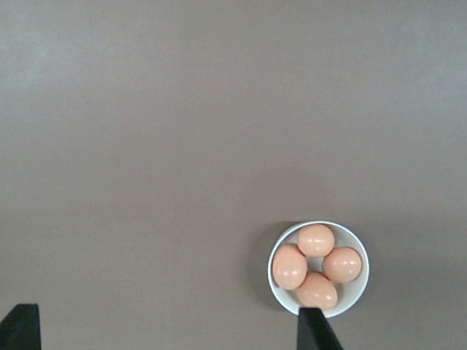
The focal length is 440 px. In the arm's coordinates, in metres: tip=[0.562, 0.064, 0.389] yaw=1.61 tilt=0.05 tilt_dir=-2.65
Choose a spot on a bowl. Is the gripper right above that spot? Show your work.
Bowl: at (349, 291)
Where the gripper would land: (197, 182)
Error right in the image ≈ 0.179 m
Error up in the image ≈ -0.128 m
Image right, in the arm's axes = (cos(yaw), sin(yaw)) = (cos(1.61), sin(1.61)) = (-0.039, 0.999)
Image up, in the arm's axes = (-sin(yaw), cos(yaw)) = (-0.999, -0.039)
Move = error right × image right + error up × image up = 0.179 × (-0.039, 0.999) + (-0.128) × (-0.999, -0.039) = (0.121, 0.184) m
Target = tip + move = (0.562, 0.064) + (0.121, 0.184) = (0.683, 0.248) m
Distance to move = √(0.121² + 0.184²) = 0.220 m
Lined up (within 0.02 m)? 0.220 ≥ 0.02, so no
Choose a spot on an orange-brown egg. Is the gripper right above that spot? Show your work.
Orange-brown egg: at (316, 293)
Where the gripper would land: (197, 182)
Error right in the image ≈ 0.136 m
Error up in the image ≈ -0.122 m
Image right, in the arm's axes = (cos(yaw), sin(yaw)) = (cos(1.61), sin(1.61)) = (-0.039, 0.999)
Image up, in the arm's axes = (-sin(yaw), cos(yaw)) = (-0.999, -0.039)
Move = error right × image right + error up × image up = 0.136 × (-0.039, 0.999) + (-0.122) × (-0.999, -0.039) = (0.117, 0.141) m
Target = tip + move = (0.562, 0.064) + (0.117, 0.141) = (0.679, 0.205) m
Distance to move = √(0.117² + 0.141²) = 0.183 m
Lined up (within 0.02 m)? 0.183 ≥ 0.02, so no
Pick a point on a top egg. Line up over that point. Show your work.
Top egg: at (316, 240)
Where the gripper would land: (197, 182)
Error right in the image ≈ 0.139 m
Error up in the image ≈ -0.063 m
Image right, in the arm's axes = (cos(yaw), sin(yaw)) = (cos(1.61), sin(1.61)) = (-0.039, 0.999)
Image up, in the arm's axes = (-sin(yaw), cos(yaw)) = (-0.999, -0.039)
Move = error right × image right + error up × image up = 0.139 × (-0.039, 0.999) + (-0.063) × (-0.999, -0.039) = (0.058, 0.141) m
Target = tip + move = (0.562, 0.064) + (0.058, 0.141) = (0.620, 0.205) m
Distance to move = √(0.058² + 0.141²) = 0.152 m
Lined up already (within 0.02 m)? 0.152 ≥ 0.02, so no
